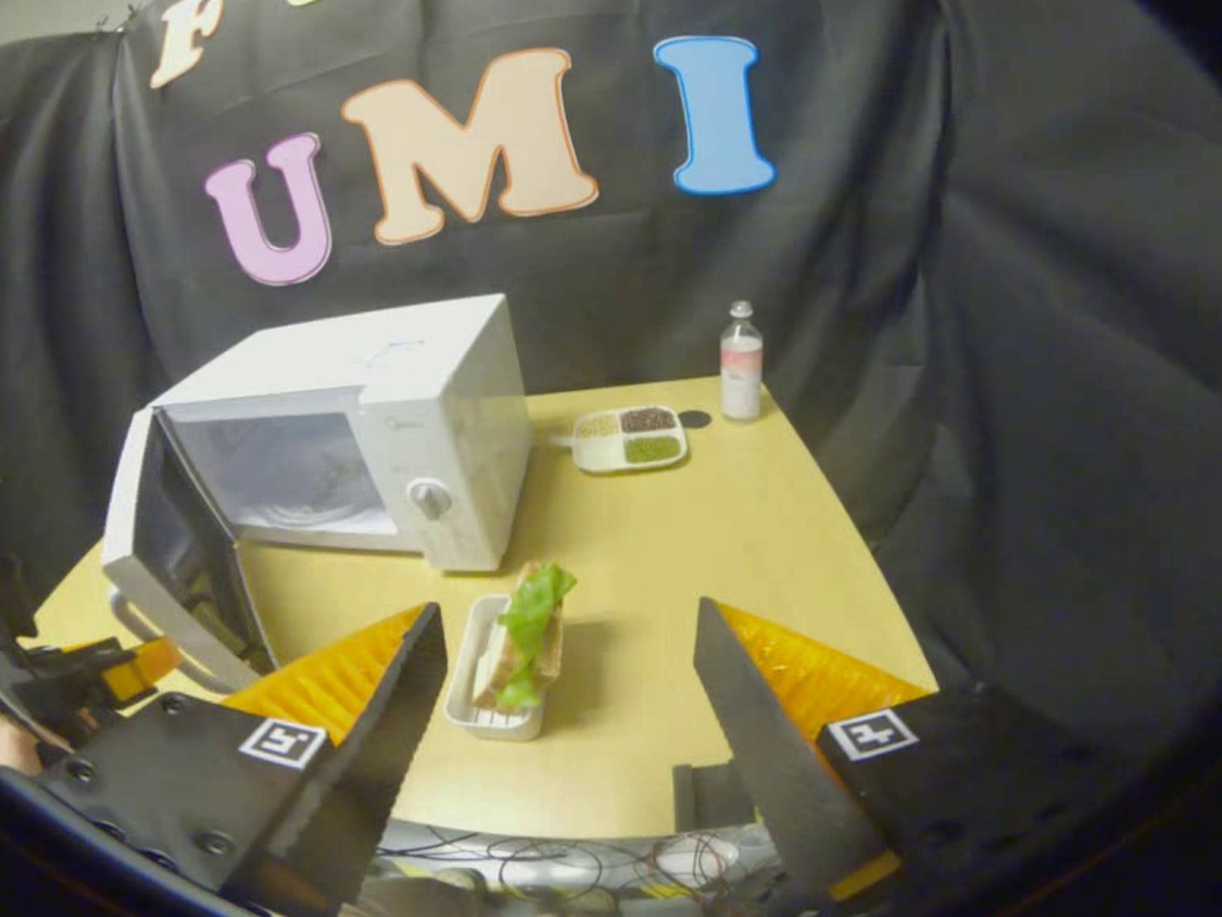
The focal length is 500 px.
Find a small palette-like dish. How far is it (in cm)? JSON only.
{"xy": [625, 438], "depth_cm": 71.3}
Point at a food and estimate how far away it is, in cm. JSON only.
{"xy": [527, 636], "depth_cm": 30.7}
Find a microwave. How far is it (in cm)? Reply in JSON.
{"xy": [337, 438], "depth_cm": 71.5}
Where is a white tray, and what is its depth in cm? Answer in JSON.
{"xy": [478, 726], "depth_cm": 29.7}
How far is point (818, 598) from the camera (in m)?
0.40
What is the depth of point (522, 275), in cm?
79.5
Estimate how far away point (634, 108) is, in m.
0.63
